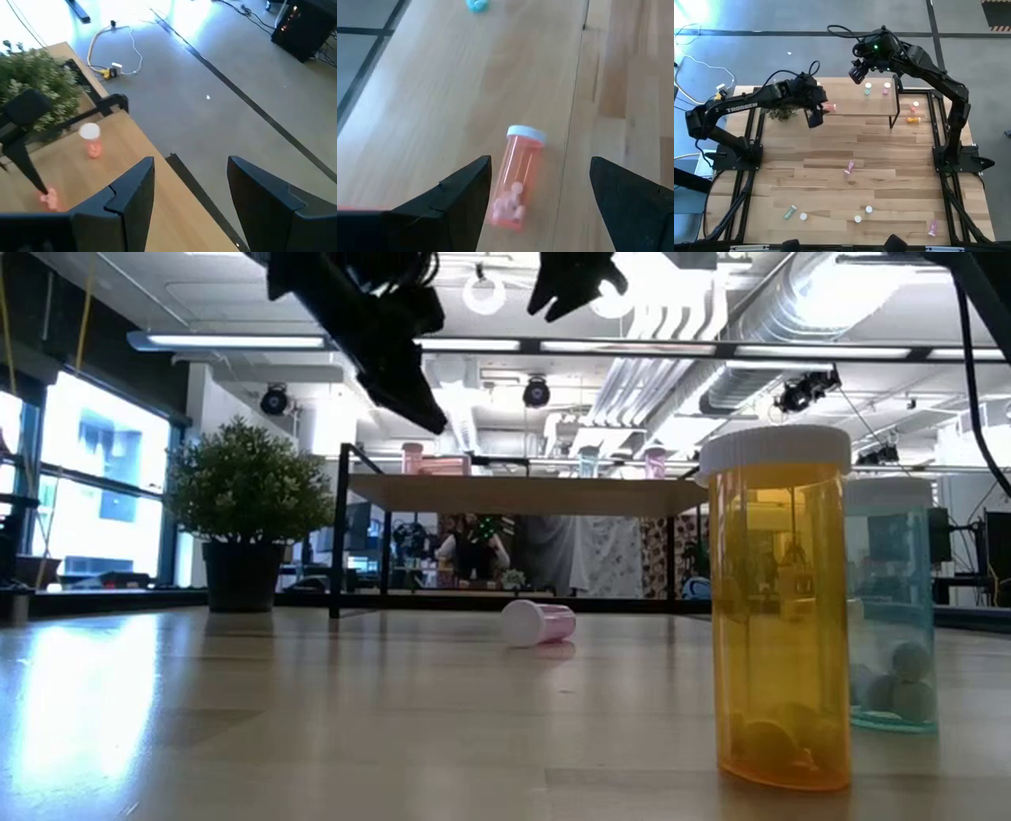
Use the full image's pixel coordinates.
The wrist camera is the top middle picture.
**You're looking through the wrist camera. How would you move to aim straight at the reddish bottle at pixel (516, 178) in mm?**
left: 16 millimetres, down: 33 millimetres

**Robot self-check: advance 85 millimetres in gripper direction; still short of the reddish bottle at pixel (516, 178)? Write 1 for yes and 0 for no.**
0

